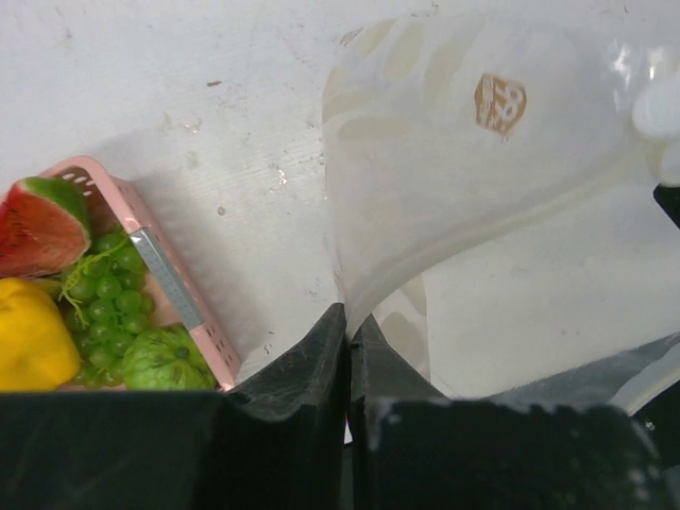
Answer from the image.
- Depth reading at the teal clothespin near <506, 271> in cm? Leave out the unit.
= not in frame
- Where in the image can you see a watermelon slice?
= <38, 218>
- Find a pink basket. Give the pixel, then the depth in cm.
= <186, 307>, 33.7 centimeters
